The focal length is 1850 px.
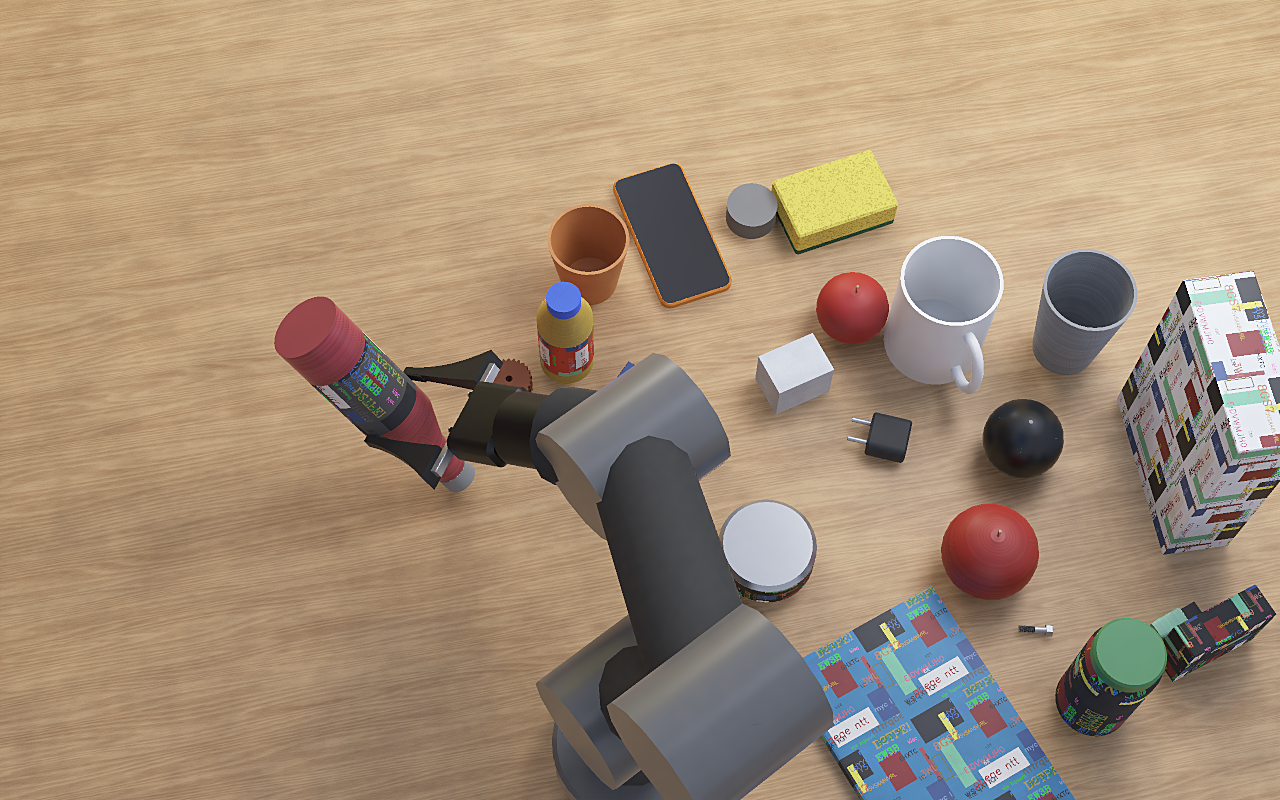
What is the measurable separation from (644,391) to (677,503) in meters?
0.105

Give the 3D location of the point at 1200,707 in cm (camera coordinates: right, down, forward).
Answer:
(47.4, 26.0, 156.7)

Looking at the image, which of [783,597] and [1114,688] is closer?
[1114,688]

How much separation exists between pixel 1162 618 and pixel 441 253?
73.2 centimetres

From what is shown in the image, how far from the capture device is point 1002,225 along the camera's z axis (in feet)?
5.806

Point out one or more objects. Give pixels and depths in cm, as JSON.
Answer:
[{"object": "ball", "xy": [1023, 438], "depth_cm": 160.0}, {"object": "bottle", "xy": [565, 334], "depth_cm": 161.3}]

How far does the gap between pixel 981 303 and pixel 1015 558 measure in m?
0.257

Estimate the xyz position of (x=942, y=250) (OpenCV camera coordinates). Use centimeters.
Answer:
(26.9, -13.3, 164.7)

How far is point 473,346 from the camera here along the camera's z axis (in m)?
1.708

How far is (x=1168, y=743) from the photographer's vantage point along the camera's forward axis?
1553mm

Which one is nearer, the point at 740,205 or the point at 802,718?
the point at 802,718

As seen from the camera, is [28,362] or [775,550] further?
[28,362]

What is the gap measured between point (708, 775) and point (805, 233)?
708 mm

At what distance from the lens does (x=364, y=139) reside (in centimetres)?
180.5

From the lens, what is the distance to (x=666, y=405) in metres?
1.352

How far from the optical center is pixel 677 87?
1835 mm

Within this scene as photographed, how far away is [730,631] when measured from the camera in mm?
1181

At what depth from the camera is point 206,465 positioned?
1.654m
